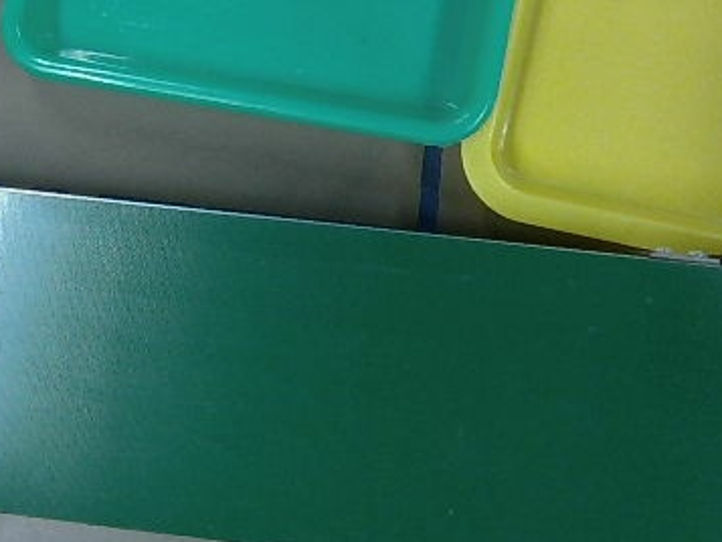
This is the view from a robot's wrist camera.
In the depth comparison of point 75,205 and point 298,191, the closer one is point 75,205.
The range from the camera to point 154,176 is 489 millimeters.
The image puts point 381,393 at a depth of 426 millimeters.
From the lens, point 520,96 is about 487 millimeters away.
